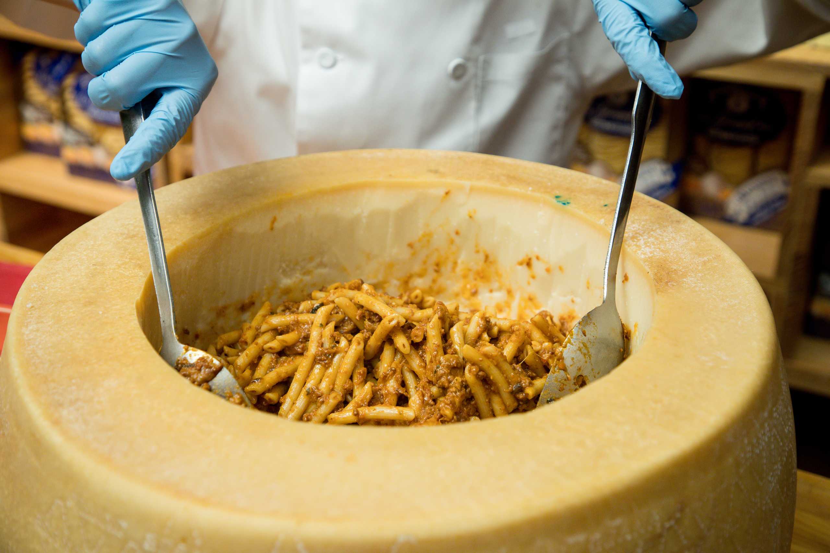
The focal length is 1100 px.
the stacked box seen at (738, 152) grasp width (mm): 118
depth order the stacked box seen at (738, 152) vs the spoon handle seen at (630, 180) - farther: stacked box
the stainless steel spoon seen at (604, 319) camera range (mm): 675
